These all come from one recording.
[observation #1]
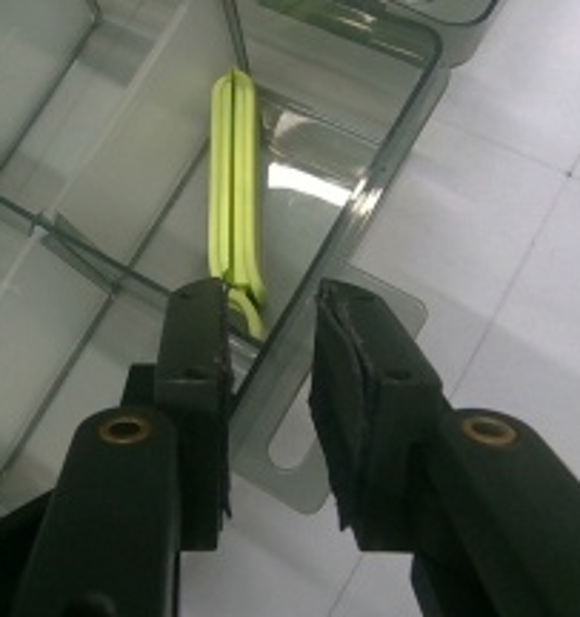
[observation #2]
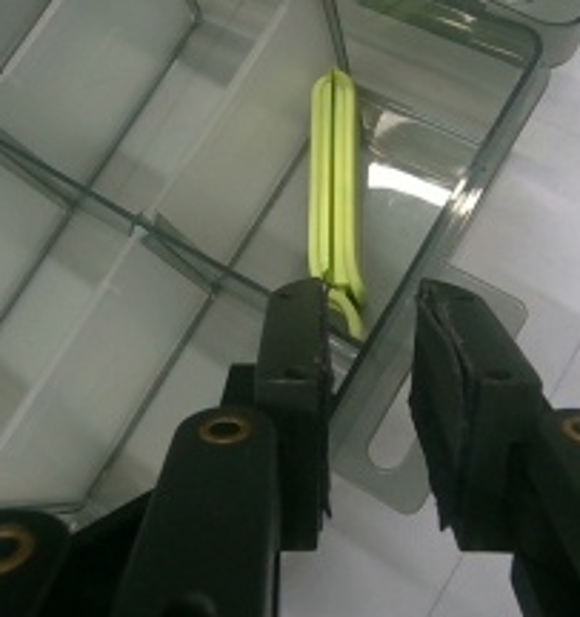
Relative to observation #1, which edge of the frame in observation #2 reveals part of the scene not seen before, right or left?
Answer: Left
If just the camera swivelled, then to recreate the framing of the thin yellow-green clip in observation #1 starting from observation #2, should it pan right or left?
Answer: Right
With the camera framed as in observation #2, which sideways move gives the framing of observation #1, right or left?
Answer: Right
